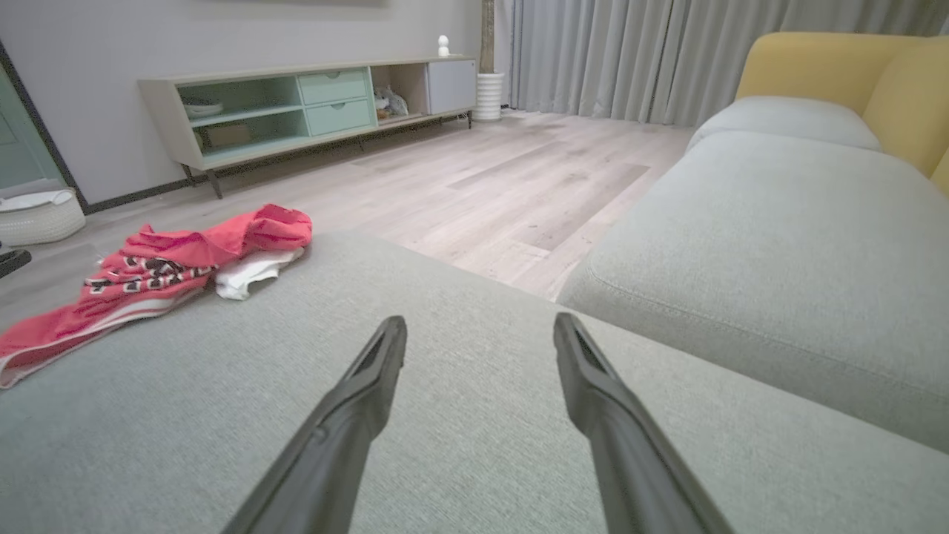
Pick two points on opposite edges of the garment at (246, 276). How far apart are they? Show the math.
Real size ≈ 10.1 cm
Edges: (216, 292), (303, 249)
Size in pixels = √((303 − 216)² + (292 − 249)²) = 97 px
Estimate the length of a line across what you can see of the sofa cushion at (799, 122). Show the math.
Real size ≈ 63.7 cm
Edges: (705, 122), (865, 123)
Size in pixels = √((865 − 705)² + (123 − 122)²) = 160 px
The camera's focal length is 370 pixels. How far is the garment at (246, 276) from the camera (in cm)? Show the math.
Depth = focal length × real size / size in pixels = 370 × 10.1 / 97 = 38.5 cm
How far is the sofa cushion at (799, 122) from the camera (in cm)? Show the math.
Depth = focal length × real size / size in pixels = 370 × 63.7 / 160 = 147.3 cm
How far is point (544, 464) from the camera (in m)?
0.21
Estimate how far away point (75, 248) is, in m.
1.31
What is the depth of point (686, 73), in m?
2.84
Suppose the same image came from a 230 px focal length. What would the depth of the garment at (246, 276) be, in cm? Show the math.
Depth = focal length × real size / size in pixels = 230 × 10.1 / 97 = 23.9 cm
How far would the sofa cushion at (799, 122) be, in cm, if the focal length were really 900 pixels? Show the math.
Depth = focal length × real size / size in pixels = 900 × 63.7 / 160 = 358.3 cm
